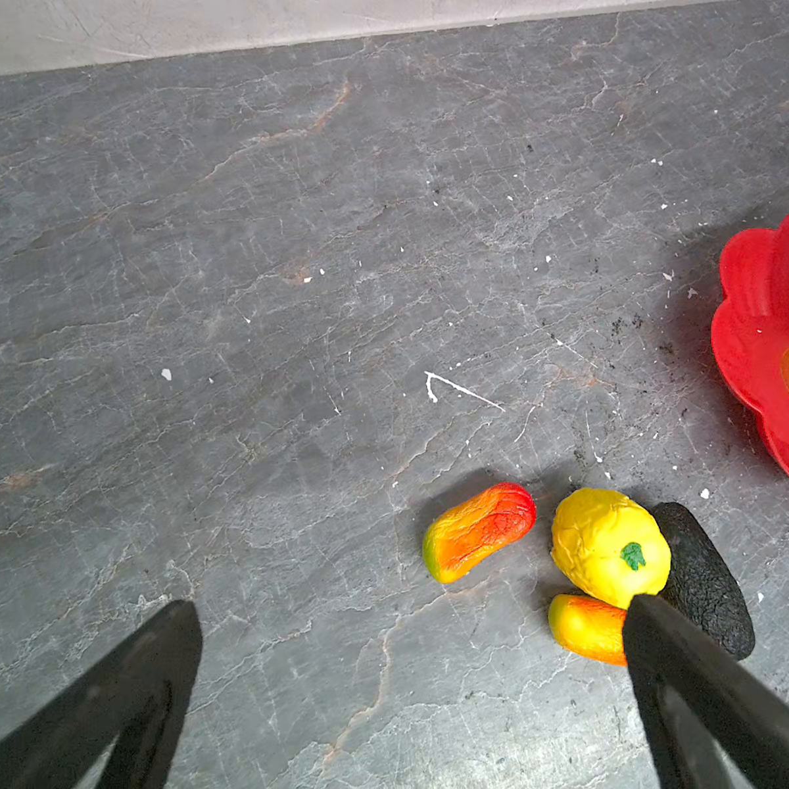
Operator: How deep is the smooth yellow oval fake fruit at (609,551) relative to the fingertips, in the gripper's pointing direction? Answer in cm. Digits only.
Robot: 13.1
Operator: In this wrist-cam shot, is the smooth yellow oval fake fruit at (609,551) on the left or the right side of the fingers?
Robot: right
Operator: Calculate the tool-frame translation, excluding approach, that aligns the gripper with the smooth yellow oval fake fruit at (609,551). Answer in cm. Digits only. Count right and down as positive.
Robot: [11.9, 11.9]
